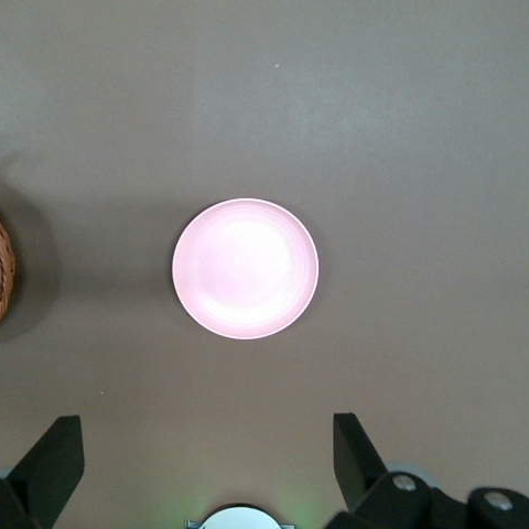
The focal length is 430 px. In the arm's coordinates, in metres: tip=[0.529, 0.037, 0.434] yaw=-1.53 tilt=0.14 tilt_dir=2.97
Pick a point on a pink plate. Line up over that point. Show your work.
Pink plate: pixel (245, 261)
Spot straight below the gripper: (233, 233)
Gap right in the picture ≈ 0.014 m
Gap up in the picture ≈ -0.040 m
Picture right, in the arm's axes = (cos(yaw), sin(yaw)) = (cos(-1.53), sin(-1.53)) = (0.041, -0.999)
Picture up, in the arm's axes = (-sin(yaw), cos(yaw)) = (0.999, 0.041)
Move = gap right × picture right + gap up × picture up = 0.014 × (0.041, -0.999) + (-0.040) × (0.999, 0.041) = (-0.039, -0.016) m
New position = tip + move = (0.529, 0.037) + (-0.039, -0.016) = (0.490, 0.021) m
Length of the move = √((-0.039)² + (-0.016)²) = 0.042 m
Already lined up (within 0.02 m)? 0.042 ≥ 0.02, so no
